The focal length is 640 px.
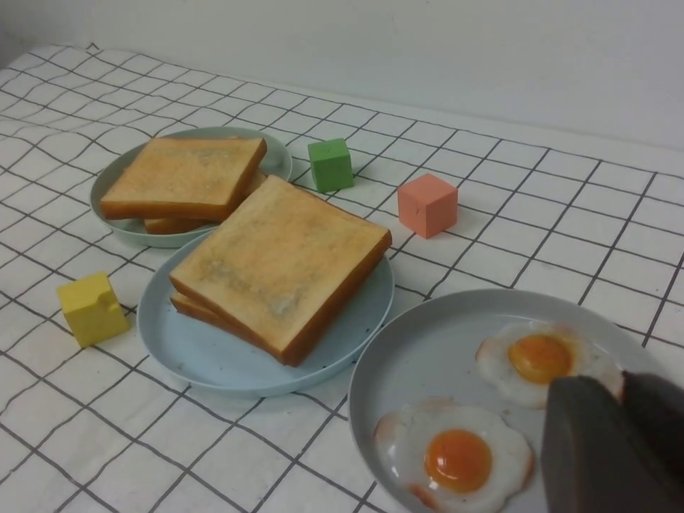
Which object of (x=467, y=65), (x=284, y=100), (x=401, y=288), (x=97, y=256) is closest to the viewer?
(x=401, y=288)

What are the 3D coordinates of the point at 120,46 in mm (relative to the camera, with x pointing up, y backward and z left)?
(298, -931, 315)

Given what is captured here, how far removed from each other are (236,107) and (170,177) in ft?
0.79

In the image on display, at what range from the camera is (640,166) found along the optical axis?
0.58 meters

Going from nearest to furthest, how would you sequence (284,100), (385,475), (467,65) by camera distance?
(385,475) → (467,65) → (284,100)

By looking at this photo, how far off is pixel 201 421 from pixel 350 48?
46.7 cm

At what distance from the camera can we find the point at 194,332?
473mm

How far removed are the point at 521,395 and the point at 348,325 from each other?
0.13 m

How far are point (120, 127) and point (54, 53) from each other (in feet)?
0.97

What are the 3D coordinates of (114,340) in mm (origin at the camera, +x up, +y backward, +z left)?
(-62, -478, 168)

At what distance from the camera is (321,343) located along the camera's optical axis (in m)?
0.45

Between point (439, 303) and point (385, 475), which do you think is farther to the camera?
point (439, 303)

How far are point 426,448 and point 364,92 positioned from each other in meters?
0.48

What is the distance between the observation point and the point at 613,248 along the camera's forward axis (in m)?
0.50

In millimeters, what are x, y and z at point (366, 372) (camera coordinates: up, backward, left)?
(-74, -410, -16)

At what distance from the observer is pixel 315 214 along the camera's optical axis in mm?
473

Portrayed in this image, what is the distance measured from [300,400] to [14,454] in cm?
18.1

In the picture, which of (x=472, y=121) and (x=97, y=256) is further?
(x=472, y=121)

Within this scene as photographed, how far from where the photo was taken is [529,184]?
22.79 inches

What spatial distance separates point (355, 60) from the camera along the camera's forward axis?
0.73m

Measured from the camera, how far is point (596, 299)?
458mm

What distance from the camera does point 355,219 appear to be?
462 mm

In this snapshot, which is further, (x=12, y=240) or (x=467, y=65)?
(x=467, y=65)
